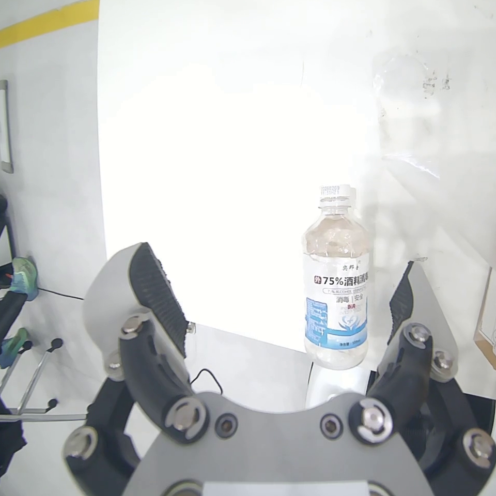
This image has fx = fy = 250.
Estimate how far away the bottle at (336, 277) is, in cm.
23.4
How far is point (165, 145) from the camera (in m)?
0.306
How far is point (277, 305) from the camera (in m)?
0.314
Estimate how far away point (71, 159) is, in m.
1.130
